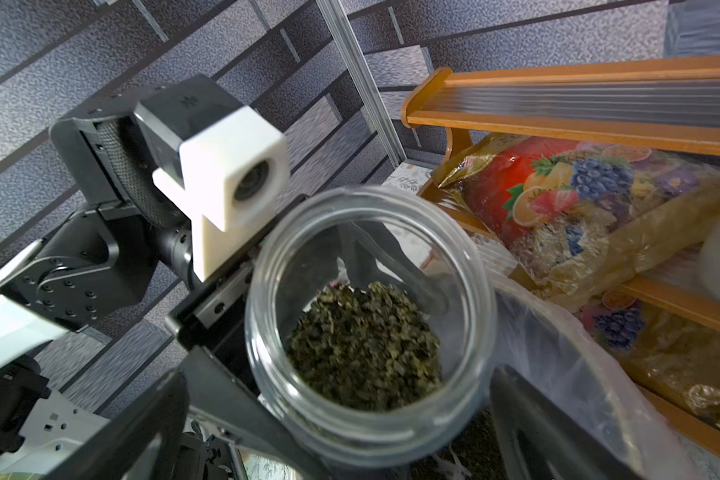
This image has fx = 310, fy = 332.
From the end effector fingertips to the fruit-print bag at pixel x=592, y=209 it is 35cm.
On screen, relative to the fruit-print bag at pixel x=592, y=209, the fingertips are lower.
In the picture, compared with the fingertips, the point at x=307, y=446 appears lower.
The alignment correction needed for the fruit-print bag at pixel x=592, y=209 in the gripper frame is 26cm right and 5cm down.
